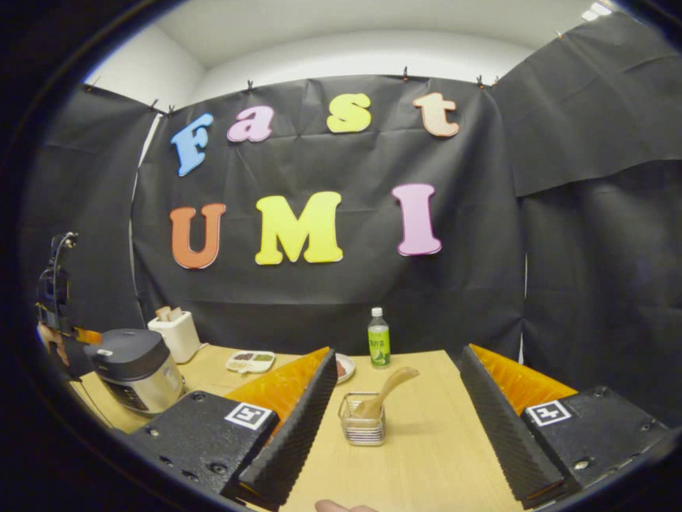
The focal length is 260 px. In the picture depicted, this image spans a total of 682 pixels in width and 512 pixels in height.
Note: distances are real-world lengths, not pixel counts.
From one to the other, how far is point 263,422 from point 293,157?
3.575 feet

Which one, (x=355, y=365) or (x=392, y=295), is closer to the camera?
(x=355, y=365)

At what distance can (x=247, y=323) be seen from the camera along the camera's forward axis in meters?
0.98

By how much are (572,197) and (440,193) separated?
51.0 cm

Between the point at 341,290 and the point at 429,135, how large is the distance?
82.4 centimetres

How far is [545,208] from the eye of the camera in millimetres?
697

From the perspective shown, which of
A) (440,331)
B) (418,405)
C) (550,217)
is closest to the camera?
(418,405)

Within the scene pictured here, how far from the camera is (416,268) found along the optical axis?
0.93 m

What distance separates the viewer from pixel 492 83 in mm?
926

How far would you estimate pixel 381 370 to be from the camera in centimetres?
69.5

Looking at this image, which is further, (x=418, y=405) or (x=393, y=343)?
(x=393, y=343)

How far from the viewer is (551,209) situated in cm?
66.1

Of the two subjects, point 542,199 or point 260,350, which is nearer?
point 542,199

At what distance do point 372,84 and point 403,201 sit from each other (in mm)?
731

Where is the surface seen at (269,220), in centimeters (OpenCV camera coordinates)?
(-29.9, -16.3, 100.6)

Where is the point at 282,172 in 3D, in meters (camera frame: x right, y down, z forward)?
(-0.263, -0.396, 1.003)

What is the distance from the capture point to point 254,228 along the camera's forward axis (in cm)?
101.3

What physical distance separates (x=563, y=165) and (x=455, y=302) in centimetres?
72.7

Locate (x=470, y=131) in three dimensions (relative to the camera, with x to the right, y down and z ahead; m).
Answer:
(0.537, -0.623, 0.872)

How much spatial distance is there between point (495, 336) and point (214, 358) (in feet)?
3.67

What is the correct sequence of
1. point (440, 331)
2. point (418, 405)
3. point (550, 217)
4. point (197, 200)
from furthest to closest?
1. point (197, 200)
2. point (440, 331)
3. point (550, 217)
4. point (418, 405)

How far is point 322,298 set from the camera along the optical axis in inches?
38.17

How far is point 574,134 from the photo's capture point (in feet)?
1.52
